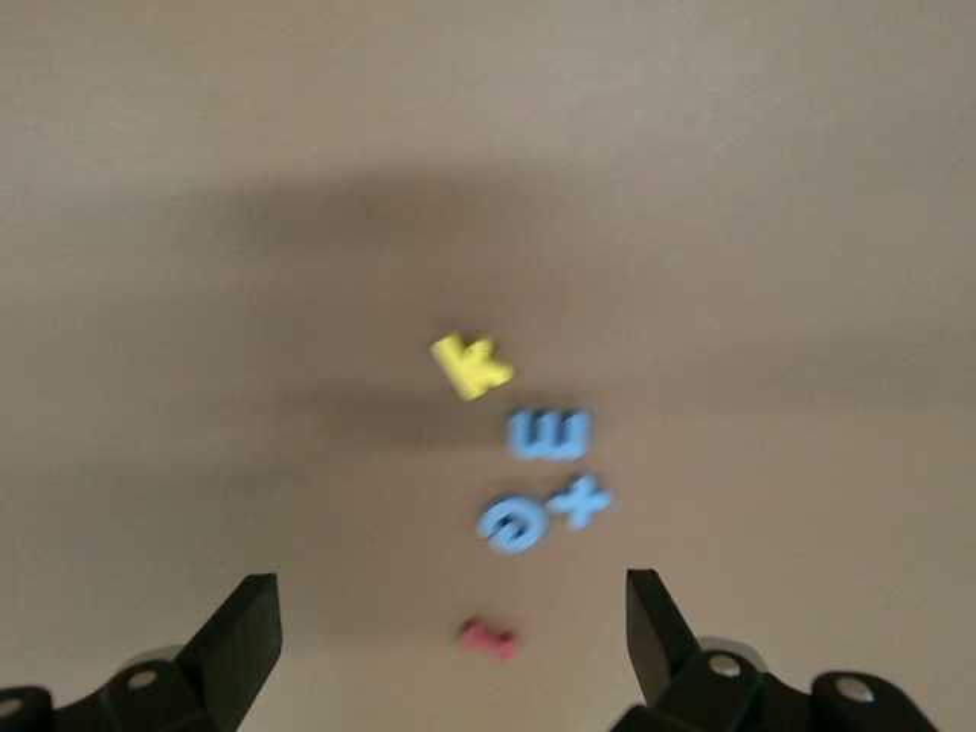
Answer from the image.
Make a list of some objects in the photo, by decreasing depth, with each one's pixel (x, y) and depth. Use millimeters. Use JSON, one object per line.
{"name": "blue letter x", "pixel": [583, 497], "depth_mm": 301}
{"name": "blue letter m", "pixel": [554, 435], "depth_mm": 289}

